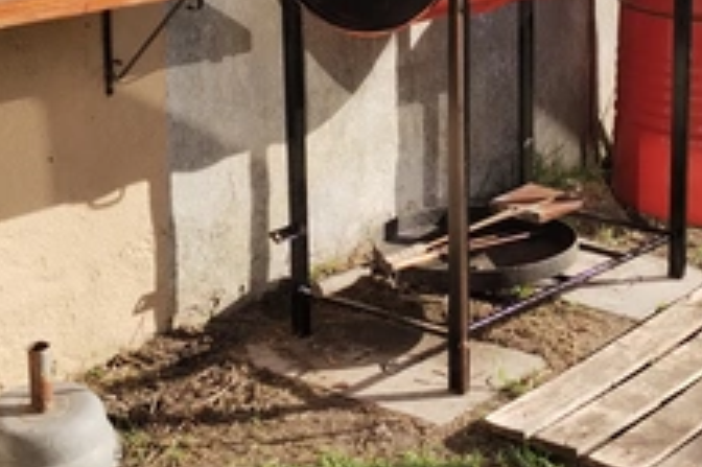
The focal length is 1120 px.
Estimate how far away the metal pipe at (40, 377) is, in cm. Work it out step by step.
Edges: (39, 340), (42, 413)
Actual size: about 12.8 cm
Apparent size = sqrt((42 - 39)^2 + (413 - 340)^2) = 73 px
Distance from the camera = focal length * actual size / apparent size = 1120 * 12.8 / 73 = 196.4 cm
